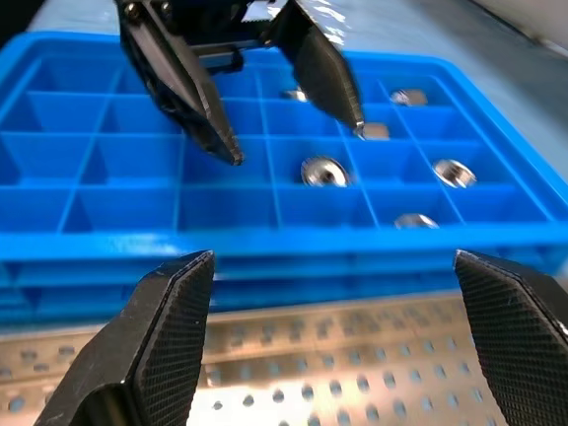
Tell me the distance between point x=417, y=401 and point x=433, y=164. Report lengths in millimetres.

170

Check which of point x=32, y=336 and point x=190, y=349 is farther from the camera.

point x=32, y=336

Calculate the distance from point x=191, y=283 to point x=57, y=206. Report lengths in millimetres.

161

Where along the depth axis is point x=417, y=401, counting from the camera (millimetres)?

188

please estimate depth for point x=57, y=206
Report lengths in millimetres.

207

